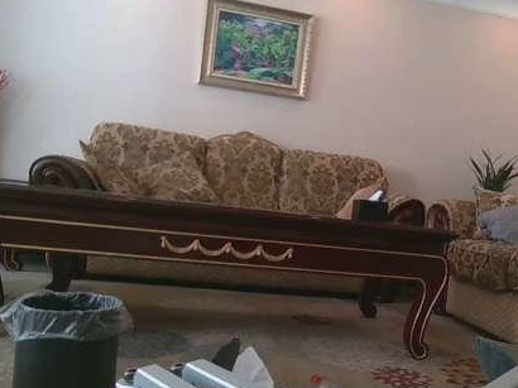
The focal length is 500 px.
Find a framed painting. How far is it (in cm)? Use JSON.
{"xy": [257, 43], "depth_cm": 372.9}
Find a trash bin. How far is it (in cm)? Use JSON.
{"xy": [66, 334], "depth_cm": 106.0}
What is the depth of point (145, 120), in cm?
360.5
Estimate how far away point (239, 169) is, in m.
3.468
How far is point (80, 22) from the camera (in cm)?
347.0
